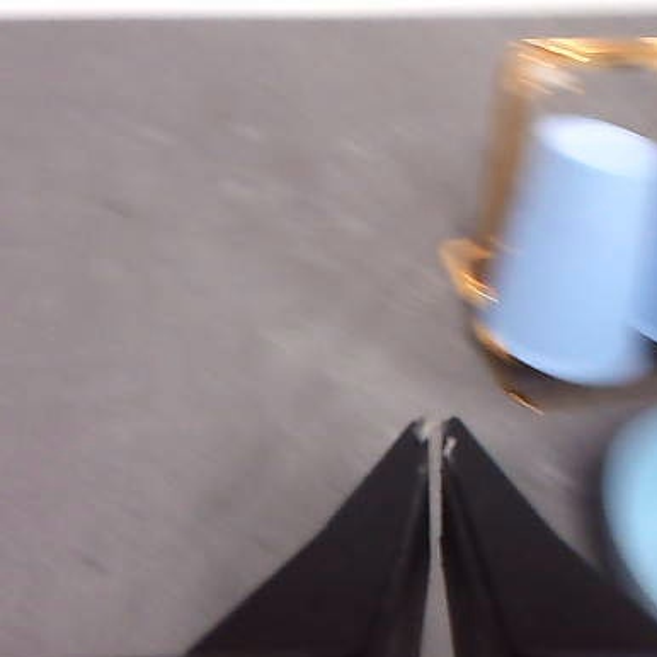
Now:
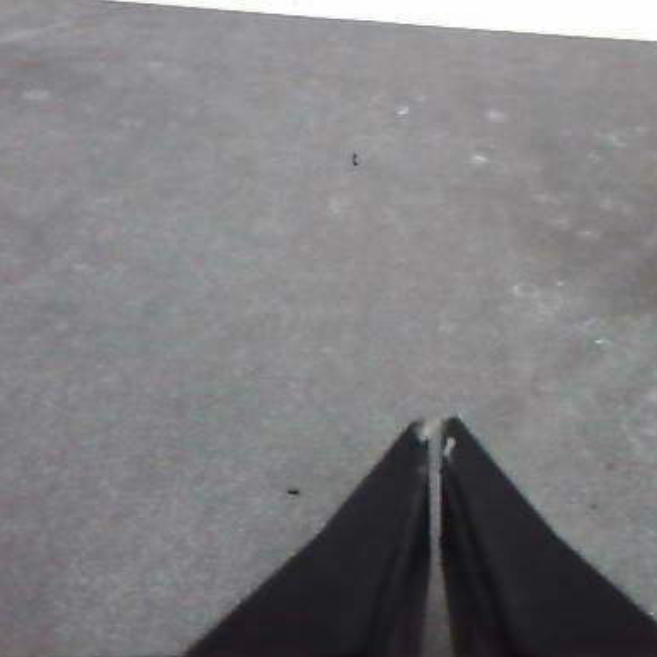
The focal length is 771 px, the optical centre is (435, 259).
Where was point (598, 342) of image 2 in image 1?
[333, 373]
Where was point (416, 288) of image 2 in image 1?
[183, 346]
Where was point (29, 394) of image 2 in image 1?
out of view
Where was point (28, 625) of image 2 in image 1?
out of view
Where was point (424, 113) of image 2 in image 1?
[185, 136]
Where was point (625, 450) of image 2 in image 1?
[348, 470]
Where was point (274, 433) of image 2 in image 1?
[70, 514]
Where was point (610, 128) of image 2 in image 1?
[357, 131]
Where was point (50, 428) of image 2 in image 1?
out of view
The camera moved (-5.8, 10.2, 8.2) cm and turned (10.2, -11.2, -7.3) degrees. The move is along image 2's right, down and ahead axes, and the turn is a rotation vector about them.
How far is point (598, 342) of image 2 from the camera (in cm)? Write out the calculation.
Match in image 1: (333, 373)
Lens distortion: small
With the camera's turn undone = (333, 373) rotated by (-10.2, 11.2, 7.3) degrees = (460, 512)
Shift in y = 512 - 342 = 170 px
Pixels from centre = 512 - 259 = 253 px
Depth = (focal length × move down - pixels from centre × move ahead) / shift = (771 × 10.2 - 253 × 8.2) / 170 = (7864.2 - 2074.6) / 170 = 5789.6 / 170 = 34.1 cm
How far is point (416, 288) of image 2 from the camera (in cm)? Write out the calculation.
Match in image 1: (183, 346)
Lens distortion: small
With the camera's turn undone = (183, 346) rotated by (-10.2, 11.2, 7.3) degrees = (319, 459)
Shift in y = 459 - 288 = 171 px
Pixels from centre = 459 - 259 = 200 px
Depth = (focal length × move down - pixels from centre × move ahead) / shift = (771 × 10.2 - 200 × 8.2) / 171 = (7864.2 - 1640) / 171 = 6224.2 / 171 = 36.4 cm
